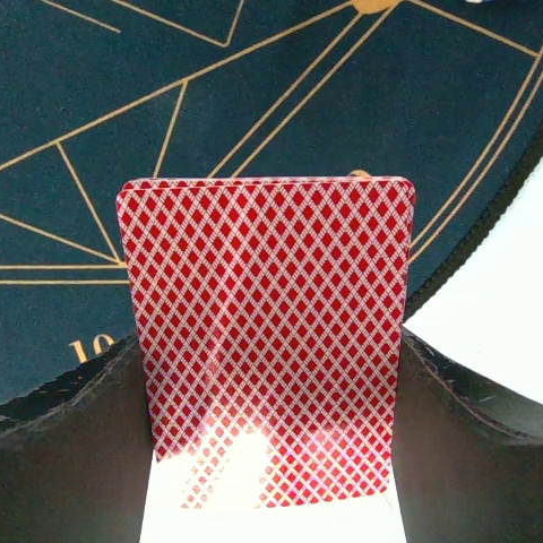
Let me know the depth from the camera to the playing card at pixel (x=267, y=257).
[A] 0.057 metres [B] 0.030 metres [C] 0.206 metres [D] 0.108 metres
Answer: D
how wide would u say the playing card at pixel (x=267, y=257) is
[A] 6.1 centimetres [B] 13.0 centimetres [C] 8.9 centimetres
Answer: A
